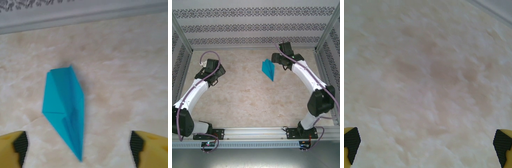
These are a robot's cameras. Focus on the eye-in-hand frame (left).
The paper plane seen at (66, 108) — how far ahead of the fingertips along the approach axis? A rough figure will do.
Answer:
The paper plane seen at (66, 108) is 0.17 metres ahead.
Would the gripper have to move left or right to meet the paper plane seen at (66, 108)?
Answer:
Easy: left.
